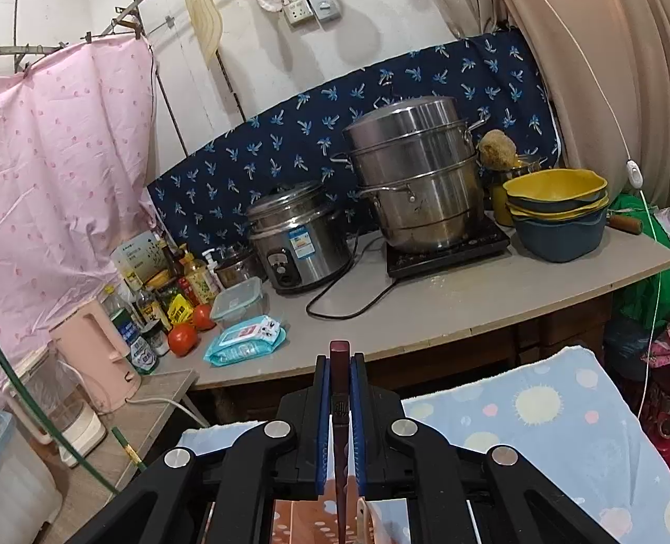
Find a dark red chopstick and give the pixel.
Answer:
(339, 468)

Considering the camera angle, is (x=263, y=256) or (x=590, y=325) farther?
(x=263, y=256)

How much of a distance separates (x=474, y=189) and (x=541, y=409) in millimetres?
486

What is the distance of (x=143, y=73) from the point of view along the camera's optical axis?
94.4 cm

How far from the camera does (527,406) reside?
1.080 feet

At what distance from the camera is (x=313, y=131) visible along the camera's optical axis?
0.94m

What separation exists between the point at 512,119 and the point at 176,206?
1.21 metres

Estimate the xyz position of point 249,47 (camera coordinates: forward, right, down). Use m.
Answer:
(0.947, -0.316, -0.824)

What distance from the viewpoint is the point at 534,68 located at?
27.26 inches

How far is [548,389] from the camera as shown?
0.34m

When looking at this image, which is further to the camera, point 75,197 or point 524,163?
point 75,197

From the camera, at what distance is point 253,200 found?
1086mm

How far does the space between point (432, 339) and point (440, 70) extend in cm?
80.6

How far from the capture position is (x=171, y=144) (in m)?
1.13

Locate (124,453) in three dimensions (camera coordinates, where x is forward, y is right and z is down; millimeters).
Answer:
(424, -385, 322)

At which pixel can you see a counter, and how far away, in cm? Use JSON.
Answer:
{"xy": [444, 311], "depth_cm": 55.3}

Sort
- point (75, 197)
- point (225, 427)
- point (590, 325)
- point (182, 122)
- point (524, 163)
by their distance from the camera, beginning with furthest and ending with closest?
point (182, 122) > point (75, 197) > point (524, 163) > point (590, 325) > point (225, 427)

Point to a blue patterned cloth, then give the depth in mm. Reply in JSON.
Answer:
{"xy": [548, 436], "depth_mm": 275}

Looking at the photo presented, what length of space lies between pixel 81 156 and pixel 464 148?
3.738ft

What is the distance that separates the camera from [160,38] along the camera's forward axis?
93.3cm
